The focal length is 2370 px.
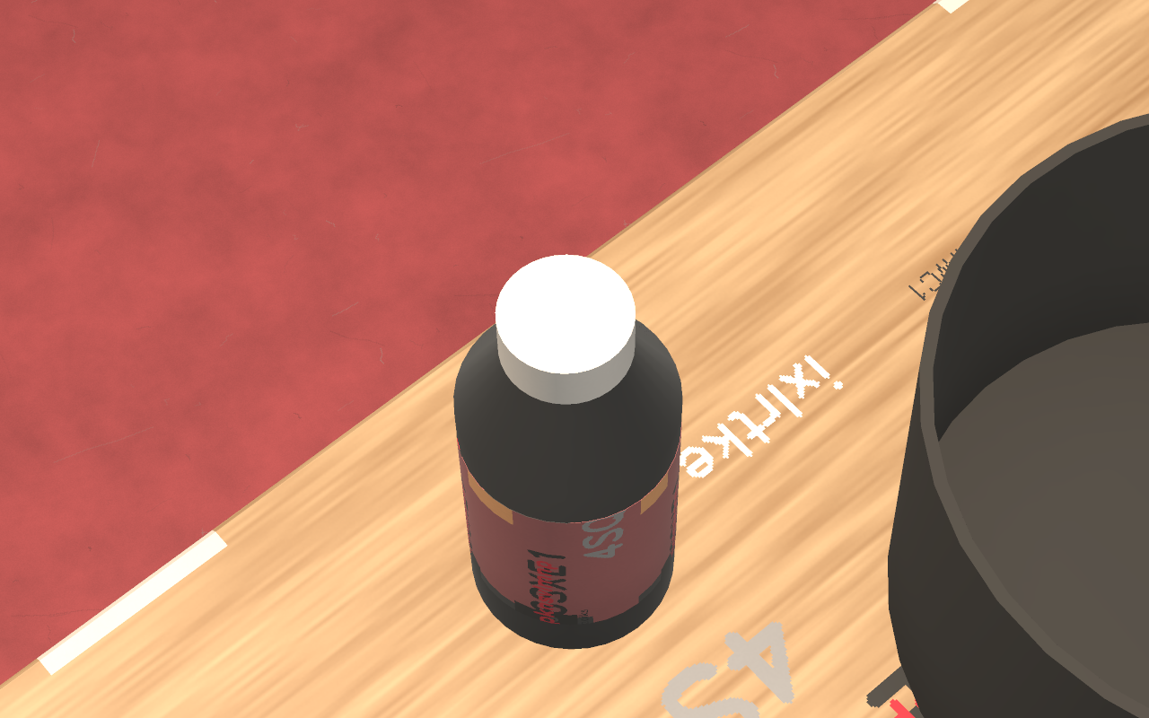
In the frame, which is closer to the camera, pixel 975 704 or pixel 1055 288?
pixel 975 704

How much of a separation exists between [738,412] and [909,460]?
9.1 cm

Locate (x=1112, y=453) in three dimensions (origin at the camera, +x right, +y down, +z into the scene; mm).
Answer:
(140, 25, 615)

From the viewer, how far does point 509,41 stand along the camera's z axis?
1.646 meters

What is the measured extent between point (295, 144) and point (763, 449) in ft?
3.359

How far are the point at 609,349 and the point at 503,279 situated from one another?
3.435ft

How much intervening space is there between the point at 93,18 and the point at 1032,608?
1.198 m

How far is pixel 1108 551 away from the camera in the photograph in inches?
23.66

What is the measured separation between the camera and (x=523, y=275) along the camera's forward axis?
511 millimetres

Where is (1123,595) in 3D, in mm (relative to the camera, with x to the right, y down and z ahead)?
(138, 59, 595)

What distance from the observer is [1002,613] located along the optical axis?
49.6 centimetres

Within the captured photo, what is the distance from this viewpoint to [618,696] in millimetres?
587

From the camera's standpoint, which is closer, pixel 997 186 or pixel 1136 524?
pixel 1136 524

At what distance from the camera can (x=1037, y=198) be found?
0.558 metres

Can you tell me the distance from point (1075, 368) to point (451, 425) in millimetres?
166

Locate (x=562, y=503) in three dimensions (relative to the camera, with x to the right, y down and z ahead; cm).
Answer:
(-0.3, 3.2, 52.5)

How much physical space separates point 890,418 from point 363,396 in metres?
0.902

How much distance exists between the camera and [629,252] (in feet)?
2.147

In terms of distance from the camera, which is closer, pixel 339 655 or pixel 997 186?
pixel 339 655

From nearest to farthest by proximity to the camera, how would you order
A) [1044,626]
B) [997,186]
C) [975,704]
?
[975,704], [1044,626], [997,186]

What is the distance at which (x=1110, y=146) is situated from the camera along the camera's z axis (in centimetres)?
55.9

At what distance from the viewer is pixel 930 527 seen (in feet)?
1.714

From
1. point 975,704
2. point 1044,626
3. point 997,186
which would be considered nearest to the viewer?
point 975,704
